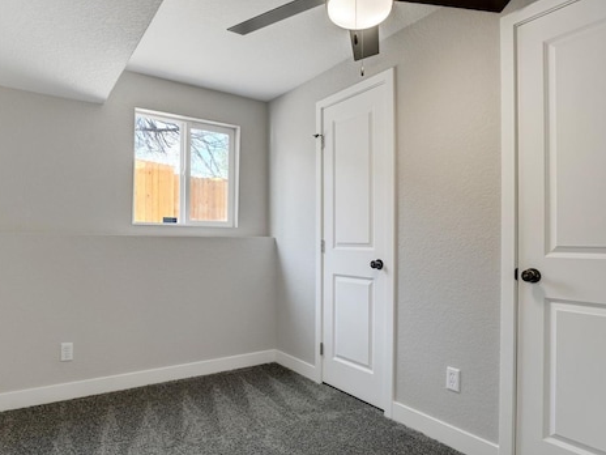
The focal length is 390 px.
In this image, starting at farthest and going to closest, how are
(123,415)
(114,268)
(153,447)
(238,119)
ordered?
(238,119) > (114,268) > (123,415) > (153,447)

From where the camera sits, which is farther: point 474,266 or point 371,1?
point 474,266

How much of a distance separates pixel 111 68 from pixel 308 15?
1234 millimetres

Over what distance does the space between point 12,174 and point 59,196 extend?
0.31m

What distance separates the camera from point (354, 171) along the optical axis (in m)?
2.85

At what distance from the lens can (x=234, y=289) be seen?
134 inches

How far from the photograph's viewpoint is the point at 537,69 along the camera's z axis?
1.93 meters

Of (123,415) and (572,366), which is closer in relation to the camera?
(572,366)

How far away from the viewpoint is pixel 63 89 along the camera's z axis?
2619 millimetres

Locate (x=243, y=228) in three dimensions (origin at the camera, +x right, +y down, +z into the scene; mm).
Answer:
(-567, 11, 3636)

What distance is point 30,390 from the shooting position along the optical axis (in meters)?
2.44

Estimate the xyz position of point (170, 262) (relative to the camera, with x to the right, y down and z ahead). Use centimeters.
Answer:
(-108, 28, 307)

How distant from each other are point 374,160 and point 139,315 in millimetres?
2085

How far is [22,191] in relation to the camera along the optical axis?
2582 mm

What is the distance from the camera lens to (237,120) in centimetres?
362

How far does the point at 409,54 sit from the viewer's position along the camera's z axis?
2495 millimetres

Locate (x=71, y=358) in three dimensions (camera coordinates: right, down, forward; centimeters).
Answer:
(-164, 93, 261)

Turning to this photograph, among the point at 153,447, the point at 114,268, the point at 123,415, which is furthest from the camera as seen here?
the point at 114,268

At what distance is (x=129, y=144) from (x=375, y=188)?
1.93 m

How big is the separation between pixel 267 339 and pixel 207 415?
1.19m

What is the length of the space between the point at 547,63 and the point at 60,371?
3366mm

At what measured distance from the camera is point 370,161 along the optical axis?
108 inches

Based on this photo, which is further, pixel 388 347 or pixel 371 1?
pixel 388 347
